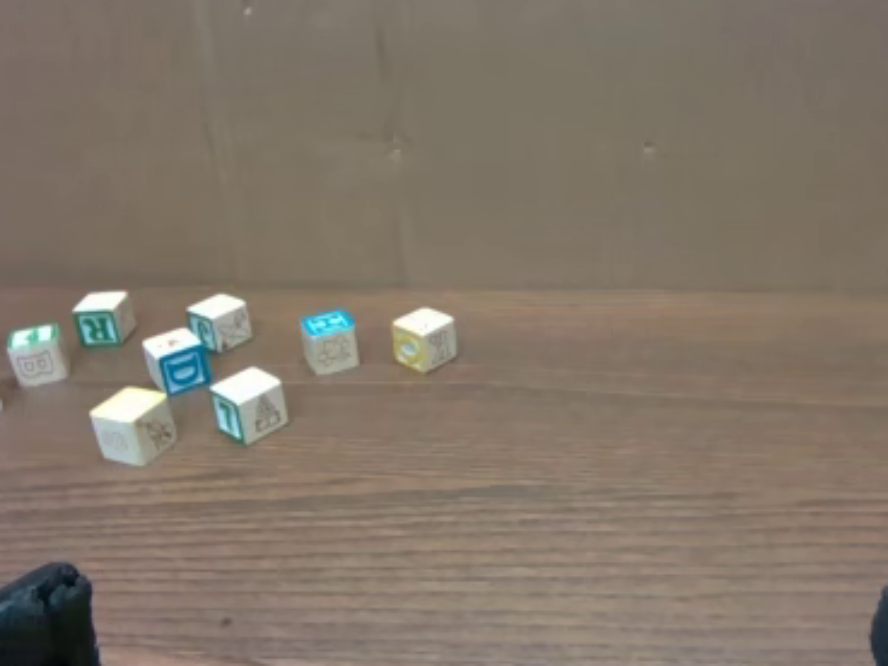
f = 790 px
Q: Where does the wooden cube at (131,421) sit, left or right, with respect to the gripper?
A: left
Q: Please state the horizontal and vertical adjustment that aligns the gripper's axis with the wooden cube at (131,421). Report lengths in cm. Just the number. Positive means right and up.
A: (-21, -16)
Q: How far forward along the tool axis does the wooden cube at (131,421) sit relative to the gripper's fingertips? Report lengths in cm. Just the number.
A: 29
